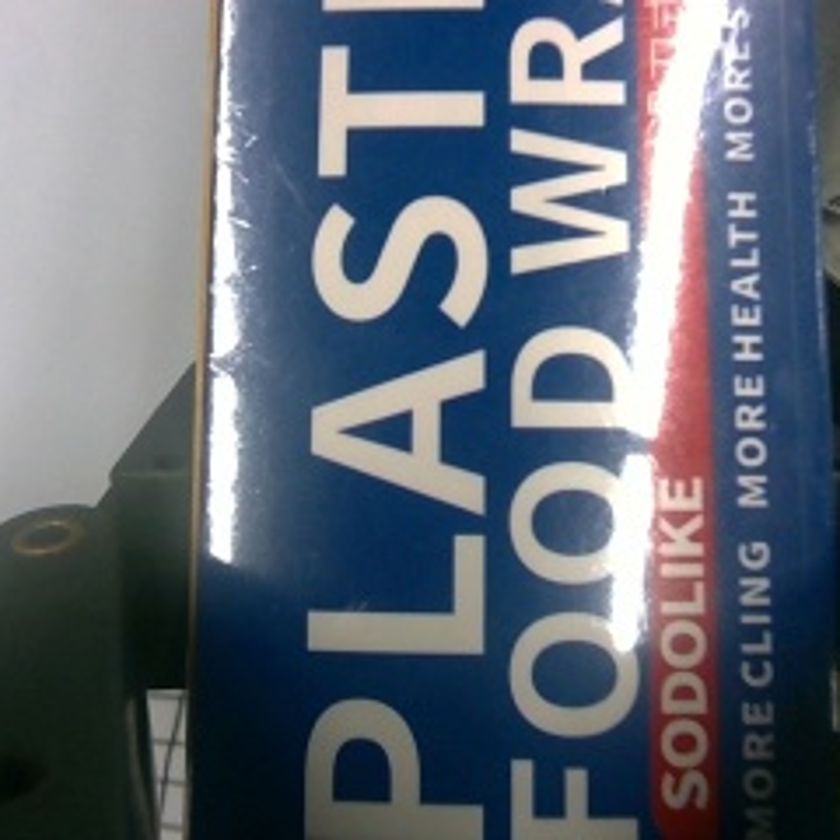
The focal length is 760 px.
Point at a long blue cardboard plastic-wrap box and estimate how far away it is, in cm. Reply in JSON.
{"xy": [516, 621], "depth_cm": 7.1}
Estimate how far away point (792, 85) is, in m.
0.075
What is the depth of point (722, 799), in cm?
6.8
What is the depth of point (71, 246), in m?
0.276
